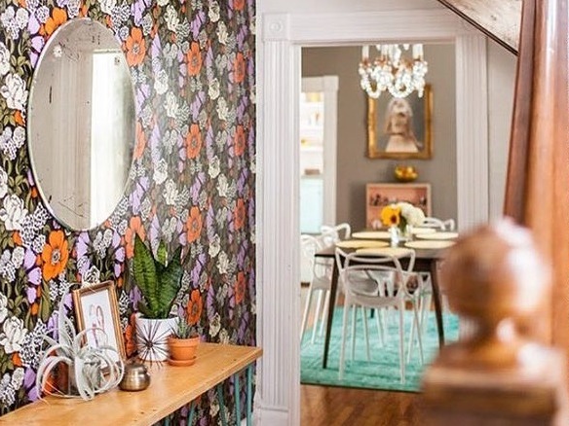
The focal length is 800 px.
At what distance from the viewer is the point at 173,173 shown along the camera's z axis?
10.8ft

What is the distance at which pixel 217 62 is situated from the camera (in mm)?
3721

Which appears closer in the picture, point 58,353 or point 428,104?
point 58,353

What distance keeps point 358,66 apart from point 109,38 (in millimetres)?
6358

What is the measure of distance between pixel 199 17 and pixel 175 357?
5.12ft

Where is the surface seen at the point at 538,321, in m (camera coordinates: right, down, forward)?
(0.14, 0.06, 0.45)

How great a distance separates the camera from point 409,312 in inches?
311

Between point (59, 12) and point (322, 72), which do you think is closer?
point (59, 12)

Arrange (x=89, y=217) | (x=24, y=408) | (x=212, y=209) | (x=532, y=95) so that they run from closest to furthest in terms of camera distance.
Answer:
1. (x=532, y=95)
2. (x=24, y=408)
3. (x=89, y=217)
4. (x=212, y=209)

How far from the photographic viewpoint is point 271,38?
4.07m

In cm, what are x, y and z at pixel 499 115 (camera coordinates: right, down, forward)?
(104, -47, 387)

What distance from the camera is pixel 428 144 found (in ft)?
28.0

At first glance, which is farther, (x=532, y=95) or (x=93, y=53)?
(x=93, y=53)

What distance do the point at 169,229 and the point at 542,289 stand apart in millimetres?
2886

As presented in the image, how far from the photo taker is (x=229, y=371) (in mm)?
2772

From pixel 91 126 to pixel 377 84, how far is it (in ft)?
17.4

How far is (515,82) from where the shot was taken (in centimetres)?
112

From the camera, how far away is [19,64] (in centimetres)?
223

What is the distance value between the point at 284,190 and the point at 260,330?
2.44 feet

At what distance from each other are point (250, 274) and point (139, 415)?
2028 millimetres

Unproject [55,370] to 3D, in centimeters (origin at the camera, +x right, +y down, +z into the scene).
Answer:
(-69, 48, 240)

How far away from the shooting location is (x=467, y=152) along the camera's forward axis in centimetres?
388

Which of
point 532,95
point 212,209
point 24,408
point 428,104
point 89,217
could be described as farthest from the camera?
point 428,104
